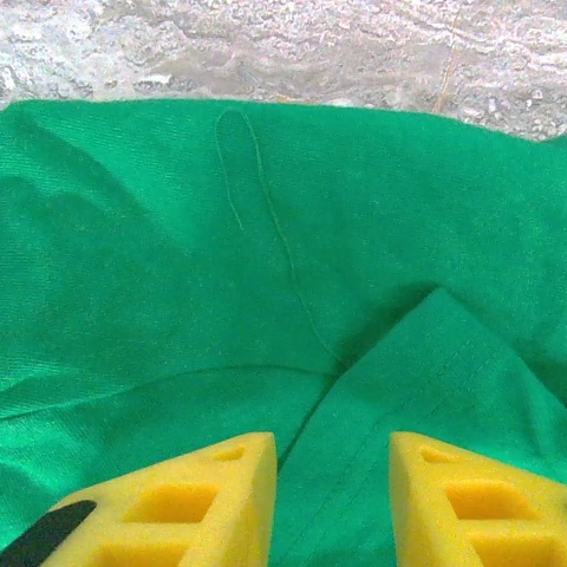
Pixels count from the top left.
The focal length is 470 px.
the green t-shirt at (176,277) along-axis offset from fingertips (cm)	5
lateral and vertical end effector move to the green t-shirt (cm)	left: 4; up: 2
